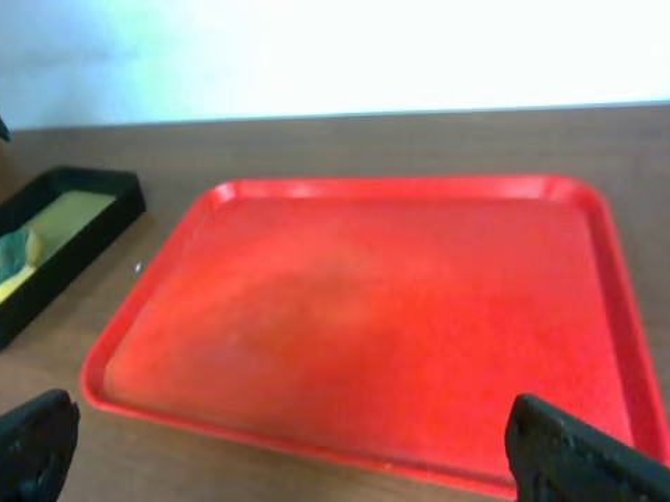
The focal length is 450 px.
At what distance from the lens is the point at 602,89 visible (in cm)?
55.5

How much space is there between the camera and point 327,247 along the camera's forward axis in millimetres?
449

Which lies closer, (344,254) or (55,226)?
(344,254)

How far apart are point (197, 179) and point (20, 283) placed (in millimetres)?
248

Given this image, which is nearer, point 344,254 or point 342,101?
point 344,254

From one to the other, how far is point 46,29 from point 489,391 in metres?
0.84

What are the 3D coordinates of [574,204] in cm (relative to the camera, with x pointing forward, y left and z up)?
(43.6, -21.7, 4.3)

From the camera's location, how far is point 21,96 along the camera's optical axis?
828 mm

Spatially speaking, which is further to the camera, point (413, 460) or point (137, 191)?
point (137, 191)

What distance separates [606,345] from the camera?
329 mm

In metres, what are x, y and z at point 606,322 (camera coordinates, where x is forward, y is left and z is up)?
(0.342, -0.192, -0.051)

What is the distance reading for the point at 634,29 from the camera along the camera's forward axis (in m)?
0.51

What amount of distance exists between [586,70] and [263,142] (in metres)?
0.41

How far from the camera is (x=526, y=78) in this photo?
568mm

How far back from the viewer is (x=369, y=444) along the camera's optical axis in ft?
0.98

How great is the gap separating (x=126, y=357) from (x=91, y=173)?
0.33m

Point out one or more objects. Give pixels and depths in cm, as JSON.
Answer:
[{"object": "dark tray", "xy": [76, 265], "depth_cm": 47.5}, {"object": "sponge", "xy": [13, 258], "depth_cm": 47.9}]

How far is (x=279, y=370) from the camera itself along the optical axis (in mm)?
351
